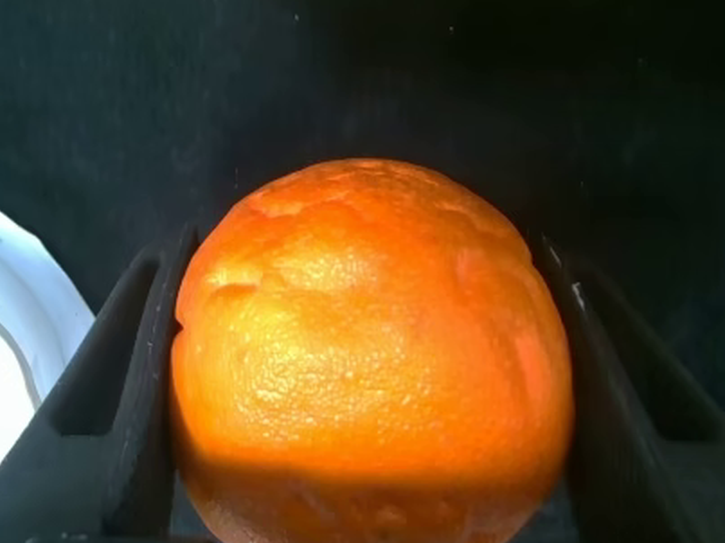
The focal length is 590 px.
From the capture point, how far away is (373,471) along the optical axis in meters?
0.075

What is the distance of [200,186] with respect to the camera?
128 millimetres

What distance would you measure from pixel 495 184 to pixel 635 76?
3.4 cm

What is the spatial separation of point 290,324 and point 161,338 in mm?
25

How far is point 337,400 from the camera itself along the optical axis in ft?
0.247

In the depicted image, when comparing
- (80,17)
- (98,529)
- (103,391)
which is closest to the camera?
(98,529)

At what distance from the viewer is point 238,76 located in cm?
11.9

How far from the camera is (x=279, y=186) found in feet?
0.321

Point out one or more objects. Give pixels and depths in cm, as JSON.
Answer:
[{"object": "orange", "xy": [375, 365], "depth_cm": 7.6}]

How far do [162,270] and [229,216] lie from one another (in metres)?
0.018

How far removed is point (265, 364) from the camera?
7.8 cm

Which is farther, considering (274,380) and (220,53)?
(220,53)

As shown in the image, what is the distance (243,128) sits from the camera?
0.123 m

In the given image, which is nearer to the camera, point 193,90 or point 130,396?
point 130,396

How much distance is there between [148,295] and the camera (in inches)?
3.91

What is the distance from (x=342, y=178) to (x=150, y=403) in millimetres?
45

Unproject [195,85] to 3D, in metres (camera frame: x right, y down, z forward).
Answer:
(-0.035, -0.039, 0.119)

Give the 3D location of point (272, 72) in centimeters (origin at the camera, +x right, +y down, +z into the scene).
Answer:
(-1.9, -4.1, 11.9)
